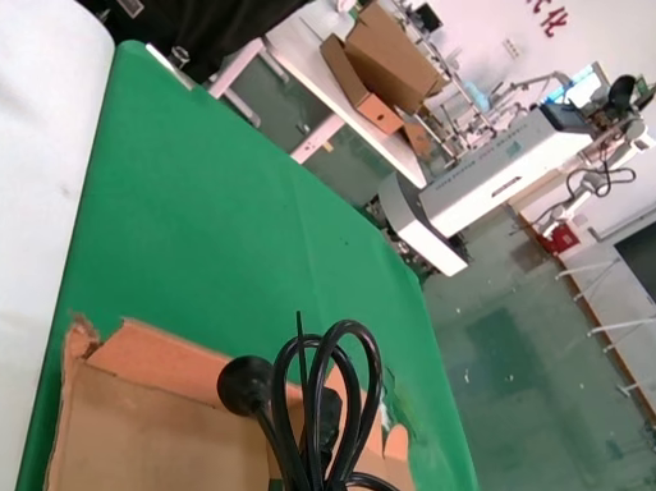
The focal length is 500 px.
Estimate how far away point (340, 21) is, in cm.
149.2
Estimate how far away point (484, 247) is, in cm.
519.6
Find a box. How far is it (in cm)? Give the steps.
Location: (363, 101)
Edges: (323, 44), (393, 132)
Size in pixels = √((393 − 323)² + (132 − 44)²) = 112 px
Actual size ≈ 28.0 cm
Depth = focal length × actual size ÷ size in pixels = 500 × 28.0 ÷ 112 = 125.0 cm
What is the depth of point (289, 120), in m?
3.355
